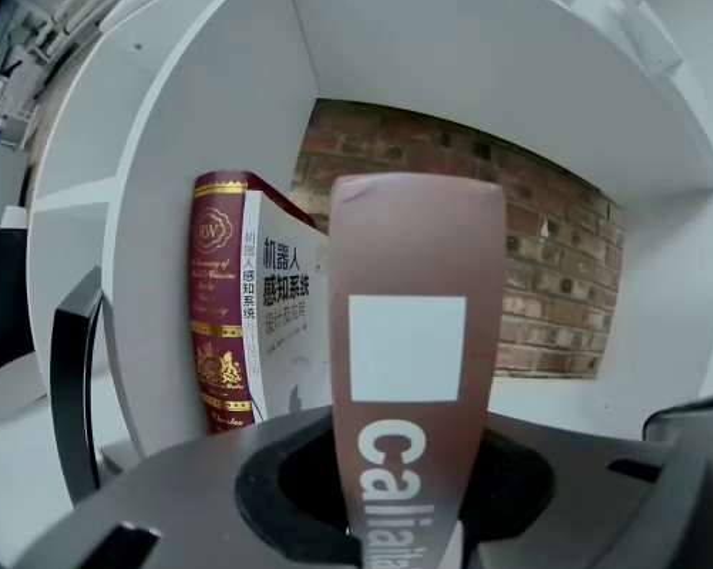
What's the depth to the red book located at (218, 305), in inches?

Around 5 in.

Hey, which is nearer the camera, the brown book located at (416, 354) or point (585, 326)?

The brown book located at (416, 354) is nearer.

Give me the depth of point (531, 400). Report lengths in inches.

Around 12 in.

Does point (229, 417) fall at a range of less than 9 in from the camera? (yes/no)

yes

Tell me the distance from the viewpoint to point (530, 160). Report lengths in inches.

The depth is 13 in.

Tell me how far into the scene point (209, 310) sits, measured from the camera. Report lengths in inches.

Approximately 5 in.

